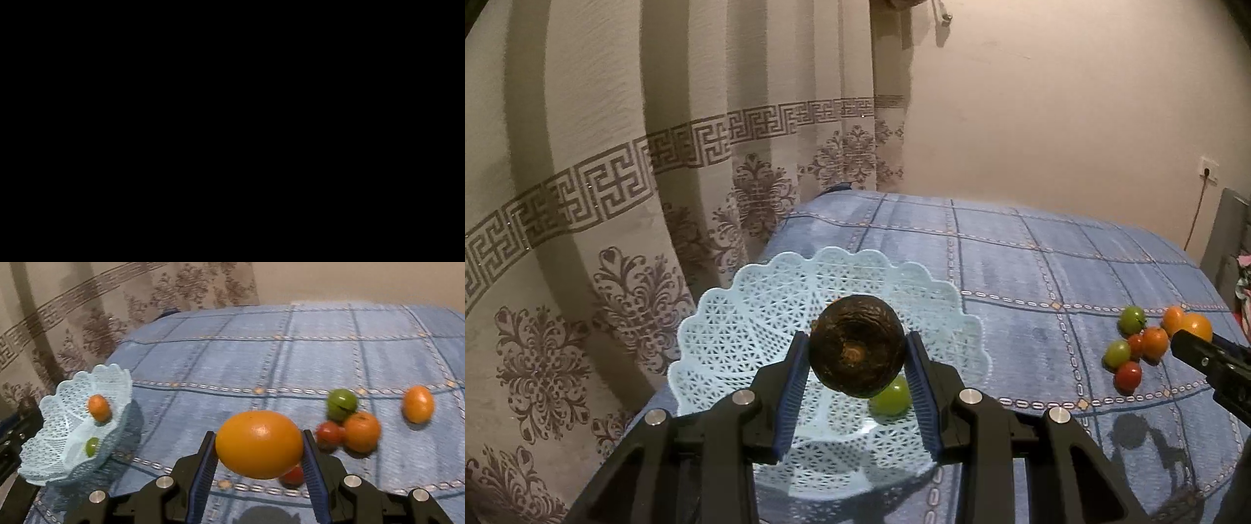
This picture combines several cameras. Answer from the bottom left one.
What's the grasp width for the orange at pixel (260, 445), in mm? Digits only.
42
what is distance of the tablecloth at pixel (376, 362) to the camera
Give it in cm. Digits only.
29.5
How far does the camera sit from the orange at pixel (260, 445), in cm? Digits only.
9.9
